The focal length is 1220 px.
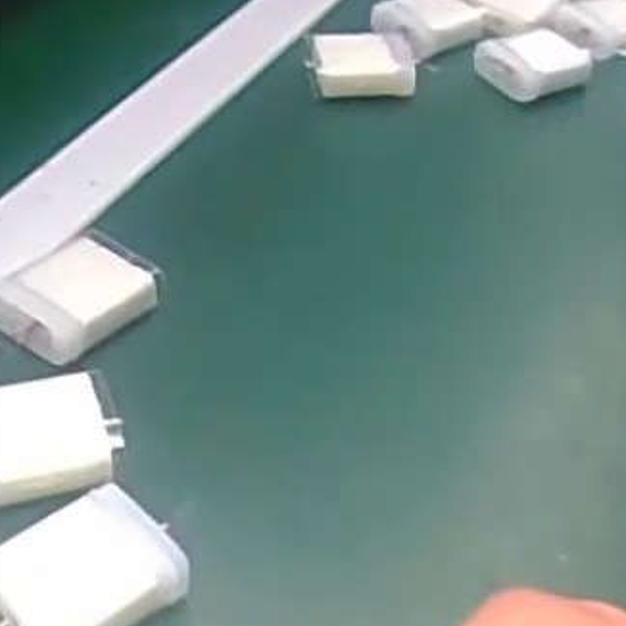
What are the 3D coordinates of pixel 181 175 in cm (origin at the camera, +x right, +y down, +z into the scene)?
(-5.9, -6.2, 54.9)

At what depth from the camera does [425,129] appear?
622 millimetres

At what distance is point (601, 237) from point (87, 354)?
371 millimetres

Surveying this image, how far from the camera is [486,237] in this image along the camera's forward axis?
686mm

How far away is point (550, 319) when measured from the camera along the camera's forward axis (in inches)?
29.31

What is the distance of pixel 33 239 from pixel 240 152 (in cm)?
11.0

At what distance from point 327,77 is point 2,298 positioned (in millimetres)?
213

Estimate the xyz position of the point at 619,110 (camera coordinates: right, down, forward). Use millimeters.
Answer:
(164, -108, 638)

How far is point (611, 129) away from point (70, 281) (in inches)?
13.00

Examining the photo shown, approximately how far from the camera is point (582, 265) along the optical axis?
724 millimetres

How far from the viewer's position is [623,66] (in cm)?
62.0

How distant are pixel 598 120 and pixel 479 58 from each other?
0.074 m

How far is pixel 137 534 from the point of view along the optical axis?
36.8 centimetres

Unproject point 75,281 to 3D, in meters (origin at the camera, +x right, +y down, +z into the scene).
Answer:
(-0.087, -0.012, 0.455)

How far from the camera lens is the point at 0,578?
361 millimetres

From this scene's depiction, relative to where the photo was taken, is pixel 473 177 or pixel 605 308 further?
pixel 605 308

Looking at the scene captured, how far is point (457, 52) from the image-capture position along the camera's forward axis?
2.066ft

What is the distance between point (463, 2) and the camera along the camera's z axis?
64.8 centimetres

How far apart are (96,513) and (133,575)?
2.5 centimetres
